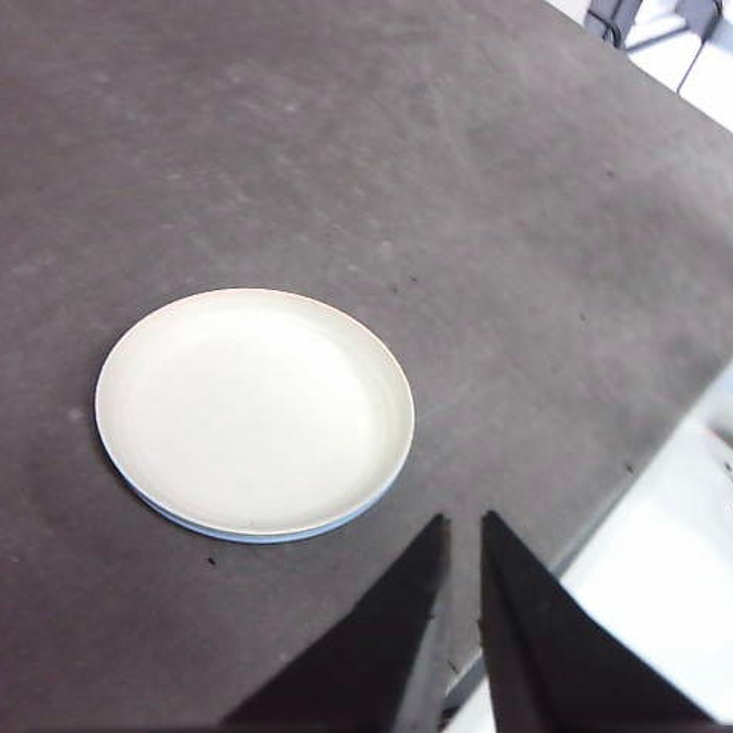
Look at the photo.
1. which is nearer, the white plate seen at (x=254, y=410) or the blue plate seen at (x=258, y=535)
The closer one is the blue plate.
